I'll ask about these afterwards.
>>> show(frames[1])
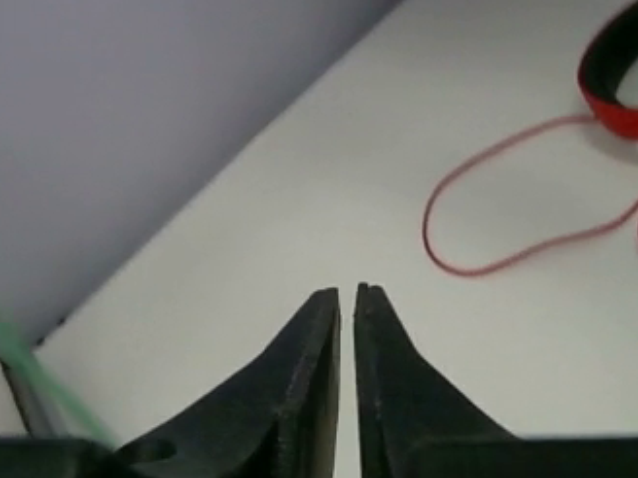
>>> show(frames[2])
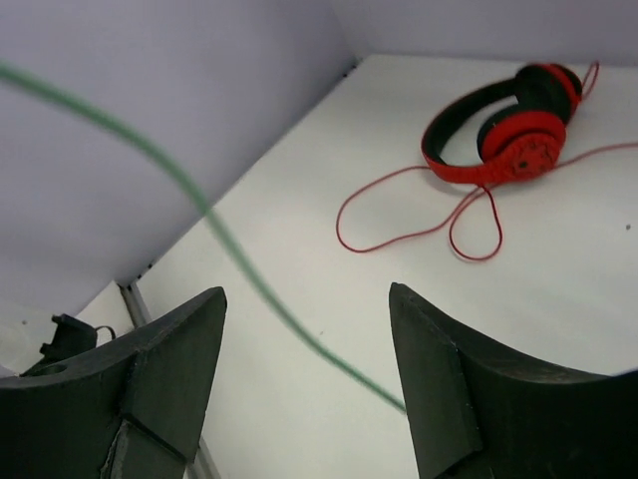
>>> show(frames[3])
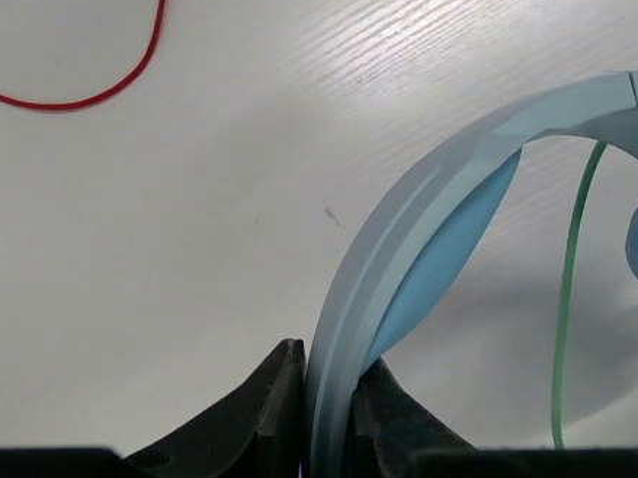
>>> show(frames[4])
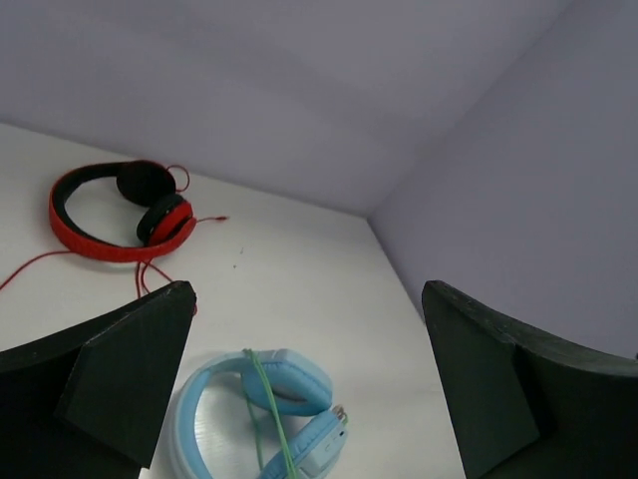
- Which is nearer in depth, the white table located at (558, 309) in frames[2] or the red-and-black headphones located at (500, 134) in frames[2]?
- The white table
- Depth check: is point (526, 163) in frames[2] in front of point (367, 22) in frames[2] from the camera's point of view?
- Yep
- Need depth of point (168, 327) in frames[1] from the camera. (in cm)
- 70.0 centimetres
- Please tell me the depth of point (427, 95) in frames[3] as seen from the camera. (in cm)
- 28.3 centimetres
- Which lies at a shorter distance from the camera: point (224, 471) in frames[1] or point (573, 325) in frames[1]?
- Point (224, 471) in frames[1]
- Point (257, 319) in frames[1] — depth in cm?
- 63.4 centimetres
